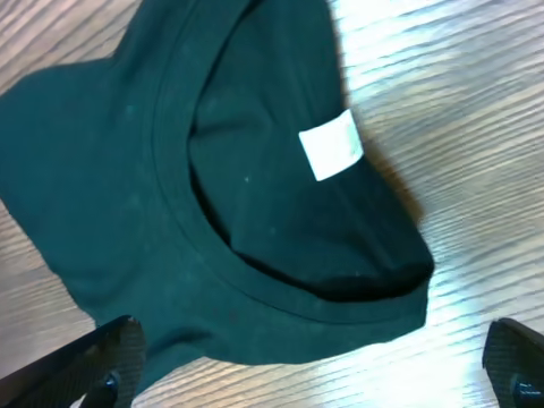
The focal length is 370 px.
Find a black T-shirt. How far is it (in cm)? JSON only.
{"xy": [125, 204], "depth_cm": 25.0}
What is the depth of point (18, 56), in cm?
23.5
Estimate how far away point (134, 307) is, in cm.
27.3
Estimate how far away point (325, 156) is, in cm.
21.2
